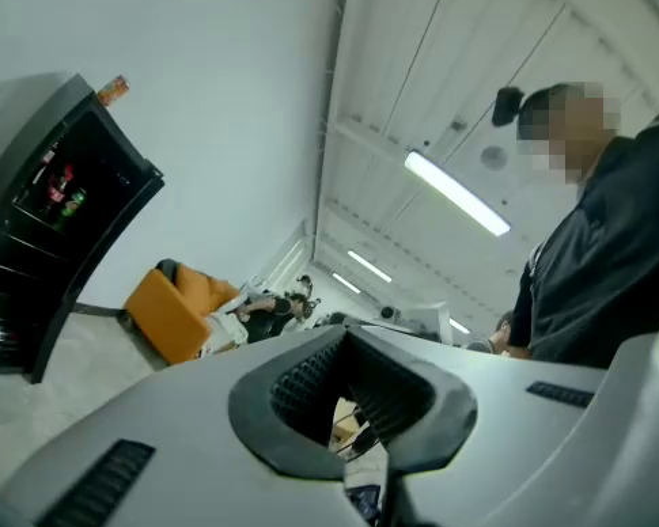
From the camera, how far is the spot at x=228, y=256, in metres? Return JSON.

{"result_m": 2.362}

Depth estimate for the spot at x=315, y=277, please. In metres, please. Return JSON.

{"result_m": 5.266}

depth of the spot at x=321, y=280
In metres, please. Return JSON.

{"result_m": 5.270}

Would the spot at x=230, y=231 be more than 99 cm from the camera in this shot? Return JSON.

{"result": true}

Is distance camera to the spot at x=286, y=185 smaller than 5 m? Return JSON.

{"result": true}

